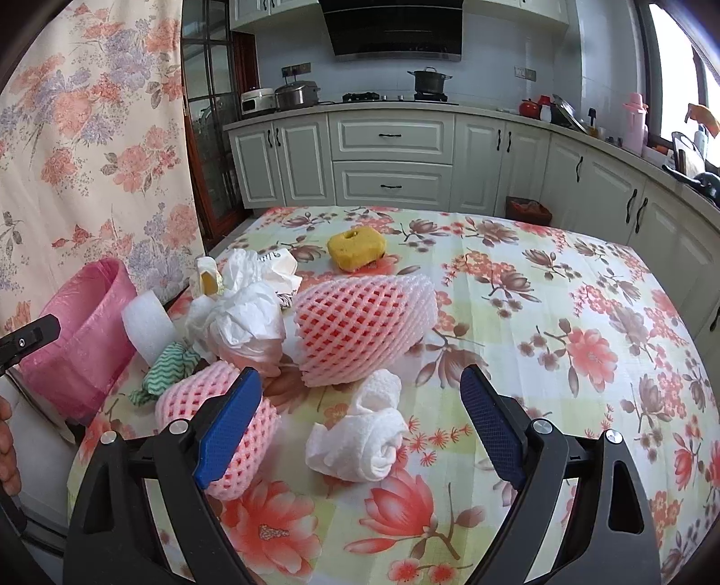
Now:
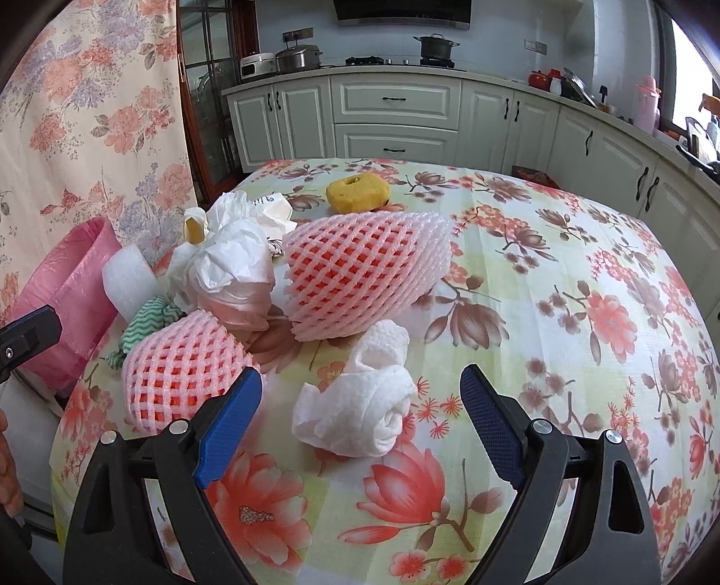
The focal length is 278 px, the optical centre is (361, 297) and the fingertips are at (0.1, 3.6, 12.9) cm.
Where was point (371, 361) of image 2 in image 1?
[370, 404]
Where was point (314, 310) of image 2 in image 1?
[321, 362]
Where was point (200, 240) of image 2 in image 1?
[214, 292]
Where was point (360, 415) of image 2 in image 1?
[360, 448]
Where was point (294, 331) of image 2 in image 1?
[303, 379]
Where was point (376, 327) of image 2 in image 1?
[373, 376]
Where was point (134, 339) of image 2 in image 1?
[158, 381]
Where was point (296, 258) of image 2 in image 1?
[305, 319]
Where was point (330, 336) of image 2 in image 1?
[334, 382]
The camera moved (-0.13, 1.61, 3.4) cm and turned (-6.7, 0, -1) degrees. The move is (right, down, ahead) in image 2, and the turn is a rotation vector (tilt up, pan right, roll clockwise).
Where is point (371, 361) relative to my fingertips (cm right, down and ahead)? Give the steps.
Same point in image 1: (370, 404)
Lens distortion: small
With the camera's turn undone = (370, 404) rotated by (6.7, 0, 1) degrees = (368, 368)
Parallax in y = 368 - 361 = 7 px, too small to triangulate
Estimated depth ≈ 15.5 cm
Right of the camera = (x - centre x) * depth / focal length = (371 - 361) * 15.5 / 278 = 0.6 cm
Down from the camera = (y - centre y) * depth / focal length = (361 - 297) * 15.5 / 278 = 3.6 cm
From the fingertips = (right, down, depth) - fingertips = (0.6, 3.6, 15.5) - (0.1, 3.6, 12.9) = (0.5, 0.0, 2.6) cm
Between the fingers? no
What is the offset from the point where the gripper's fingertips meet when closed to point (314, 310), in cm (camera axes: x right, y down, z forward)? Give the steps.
Same point in image 1: (321, 362)
Lens distortion: too large to triangulate
Estimated depth ≈ 17.4 cm
Right of the camera = (x - centre x) * depth / focal length = (314 - 361) * 17.4 / 278 = -2.9 cm
Down from the camera = (y - centre y) * depth / focal length = (310 - 297) * 17.4 / 278 = 0.8 cm
From the fingertips = (right, down, depth) - fingertips = (-2.9, 0.8, 17.4) - (0.1, 3.6, 12.9) = (-3.0, -2.8, 4.5) cm
Between the fingers? no
